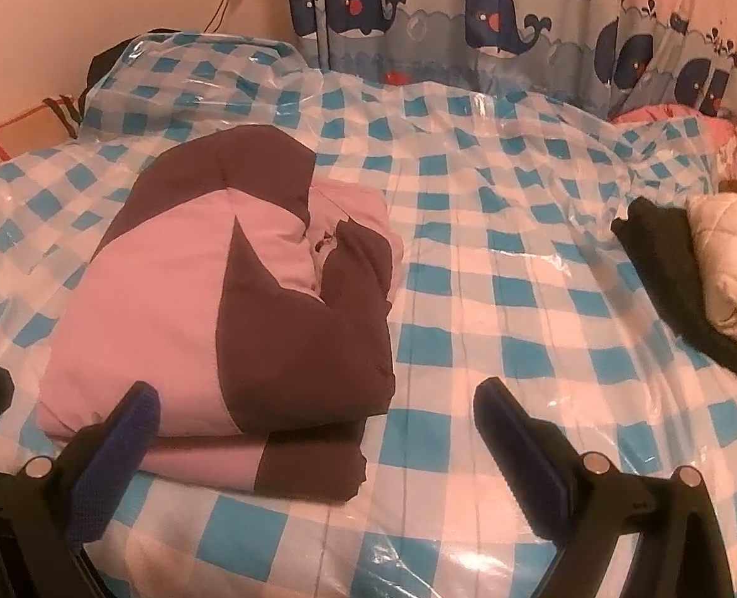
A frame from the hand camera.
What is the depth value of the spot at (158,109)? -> The spot at (158,109) sits about 657 mm away.
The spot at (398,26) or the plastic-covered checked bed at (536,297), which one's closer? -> the plastic-covered checked bed at (536,297)
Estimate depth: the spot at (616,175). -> The camera is 691 mm from the spot at (616,175).
